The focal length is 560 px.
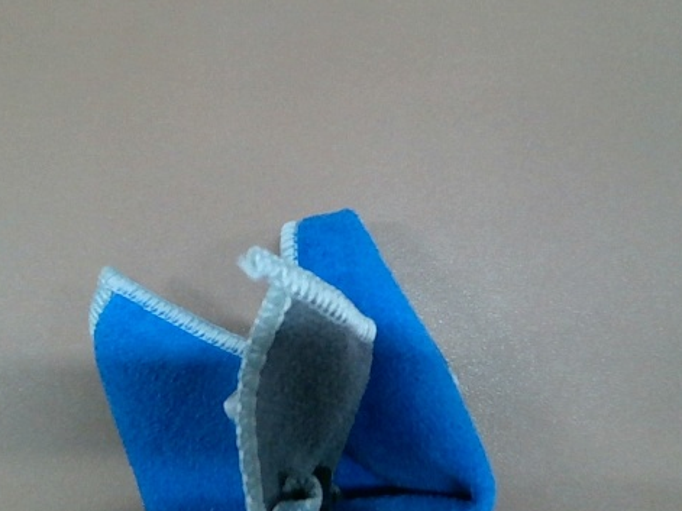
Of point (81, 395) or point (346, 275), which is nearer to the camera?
point (346, 275)

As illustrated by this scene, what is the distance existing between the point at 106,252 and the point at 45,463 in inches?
3.01

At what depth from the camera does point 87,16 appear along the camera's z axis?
0.222 meters

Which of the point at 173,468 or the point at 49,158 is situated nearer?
the point at 173,468

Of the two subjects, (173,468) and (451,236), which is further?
(451,236)

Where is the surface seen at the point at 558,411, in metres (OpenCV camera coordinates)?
(0.075, 0.054, 0.191)

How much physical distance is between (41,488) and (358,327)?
129 mm

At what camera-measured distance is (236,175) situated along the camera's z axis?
209mm

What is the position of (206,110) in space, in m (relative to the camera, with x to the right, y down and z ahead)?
(-0.051, -0.054, 0.214)

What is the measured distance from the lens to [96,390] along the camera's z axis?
0.631 ft

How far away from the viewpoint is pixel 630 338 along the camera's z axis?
19.6cm

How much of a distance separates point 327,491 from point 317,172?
0.113 m

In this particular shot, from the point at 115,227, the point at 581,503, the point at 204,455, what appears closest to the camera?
the point at 204,455

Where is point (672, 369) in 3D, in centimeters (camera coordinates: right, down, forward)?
(11.6, 4.0, 19.4)

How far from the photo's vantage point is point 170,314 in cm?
16.7

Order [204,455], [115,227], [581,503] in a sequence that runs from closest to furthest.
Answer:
[204,455], [581,503], [115,227]

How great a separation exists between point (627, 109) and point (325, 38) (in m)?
0.117

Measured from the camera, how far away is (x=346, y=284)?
16.4cm

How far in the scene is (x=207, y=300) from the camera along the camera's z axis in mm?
199

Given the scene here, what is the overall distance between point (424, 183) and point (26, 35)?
0.165 metres

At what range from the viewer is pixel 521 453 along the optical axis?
0.188 metres

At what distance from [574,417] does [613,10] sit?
15.5cm

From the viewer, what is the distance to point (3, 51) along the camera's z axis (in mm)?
220
